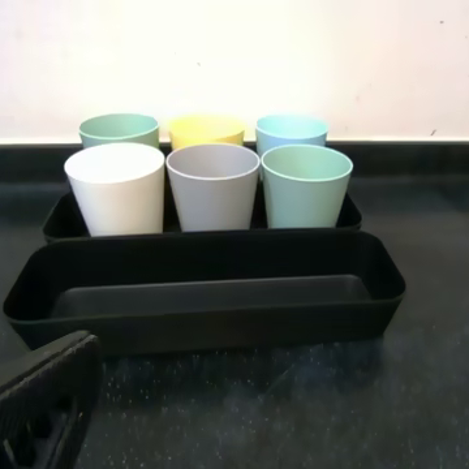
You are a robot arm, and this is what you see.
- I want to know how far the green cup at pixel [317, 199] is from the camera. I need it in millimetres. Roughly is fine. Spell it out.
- Three hundred fifty-two millimetres.
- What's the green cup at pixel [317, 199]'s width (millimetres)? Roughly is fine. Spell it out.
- Sixty-nine millimetres.
